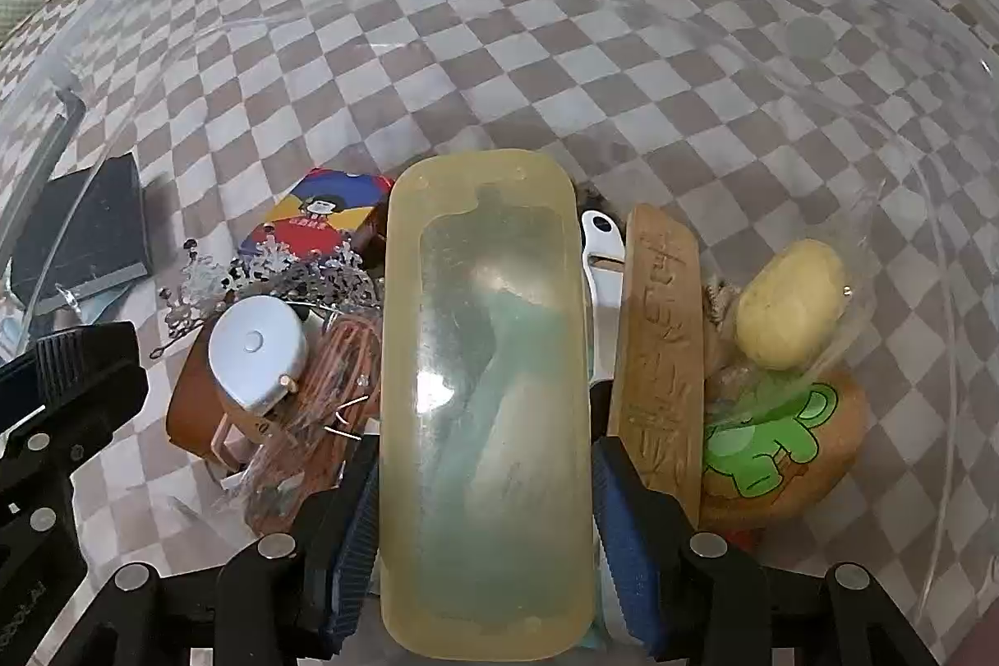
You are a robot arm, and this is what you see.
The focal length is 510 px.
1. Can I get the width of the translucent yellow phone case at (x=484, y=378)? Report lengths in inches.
roughly 1.7 inches
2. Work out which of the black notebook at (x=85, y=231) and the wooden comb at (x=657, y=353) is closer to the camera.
The closer one is the wooden comb.
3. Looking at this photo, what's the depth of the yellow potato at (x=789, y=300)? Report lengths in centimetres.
17.3 centimetres.
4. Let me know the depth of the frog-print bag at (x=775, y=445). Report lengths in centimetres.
It's roughly 17.6 centimetres from the lens.
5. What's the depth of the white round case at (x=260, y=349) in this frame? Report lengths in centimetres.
Looks like 22.8 centimetres.
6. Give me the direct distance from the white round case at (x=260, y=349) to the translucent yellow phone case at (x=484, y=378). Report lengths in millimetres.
~166 millimetres
